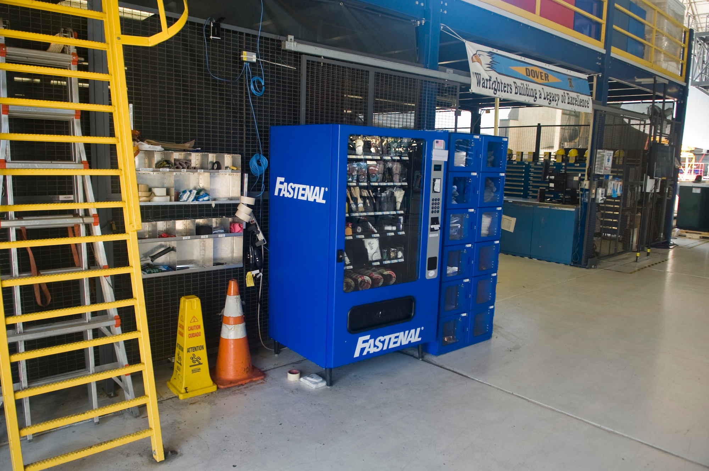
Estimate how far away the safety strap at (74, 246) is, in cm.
331.6
